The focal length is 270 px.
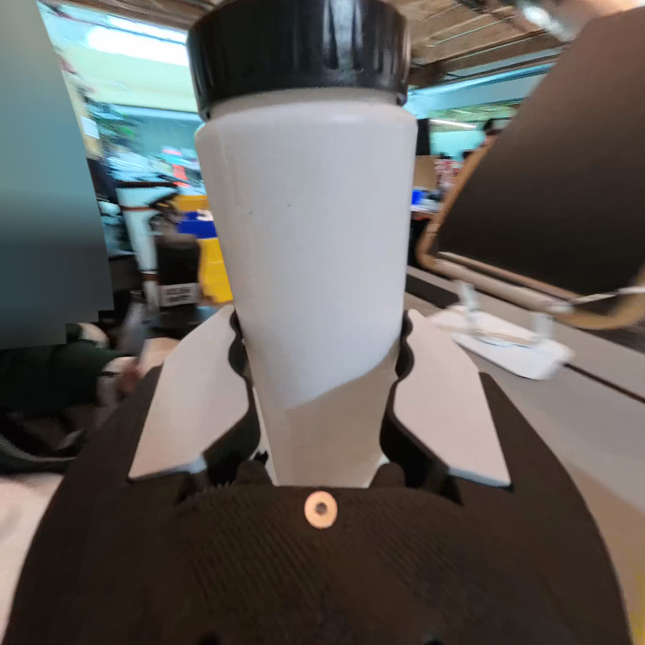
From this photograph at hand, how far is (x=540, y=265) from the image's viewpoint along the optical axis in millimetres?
389

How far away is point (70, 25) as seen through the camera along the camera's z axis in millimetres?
4261

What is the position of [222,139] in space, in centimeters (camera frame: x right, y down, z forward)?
(-2.5, -4.6, 6.8)

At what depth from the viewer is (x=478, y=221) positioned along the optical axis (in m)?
0.466

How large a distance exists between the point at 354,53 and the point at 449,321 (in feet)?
1.975

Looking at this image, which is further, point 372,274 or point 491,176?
point 491,176

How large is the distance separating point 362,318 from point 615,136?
520 mm

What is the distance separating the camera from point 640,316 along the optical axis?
32.2 cm

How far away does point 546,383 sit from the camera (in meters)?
0.438

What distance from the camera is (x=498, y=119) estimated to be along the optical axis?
4655mm

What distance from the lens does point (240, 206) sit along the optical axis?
0.076m

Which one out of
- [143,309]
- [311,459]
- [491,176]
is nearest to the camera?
[311,459]

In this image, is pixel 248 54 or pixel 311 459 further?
pixel 311 459

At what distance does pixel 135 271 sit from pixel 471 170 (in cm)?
115.9

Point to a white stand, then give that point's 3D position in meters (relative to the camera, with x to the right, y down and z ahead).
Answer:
(506, 342), at (0.355, 0.038, 0.522)

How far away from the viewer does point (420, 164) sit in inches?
76.90

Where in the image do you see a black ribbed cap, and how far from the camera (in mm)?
(296, 48), 58 mm

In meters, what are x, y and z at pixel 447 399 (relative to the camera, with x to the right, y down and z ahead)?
(0.036, 0.023, 0.079)

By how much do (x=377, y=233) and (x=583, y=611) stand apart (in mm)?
85
